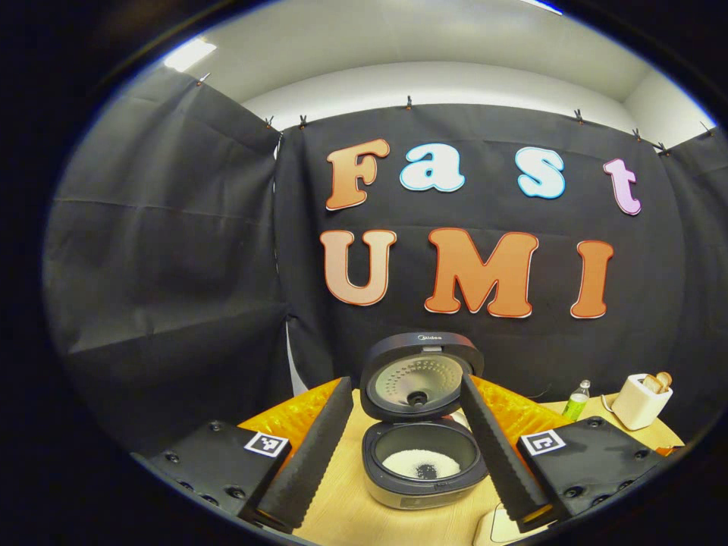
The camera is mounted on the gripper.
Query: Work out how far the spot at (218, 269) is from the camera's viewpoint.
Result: 30.2 inches.
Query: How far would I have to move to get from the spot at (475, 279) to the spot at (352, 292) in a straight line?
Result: 18.4 inches.
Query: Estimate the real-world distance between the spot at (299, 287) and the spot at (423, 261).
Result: 22.9 inches.
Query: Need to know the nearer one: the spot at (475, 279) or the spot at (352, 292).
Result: The spot at (475, 279).
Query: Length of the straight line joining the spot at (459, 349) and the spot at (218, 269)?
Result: 32.1 inches.
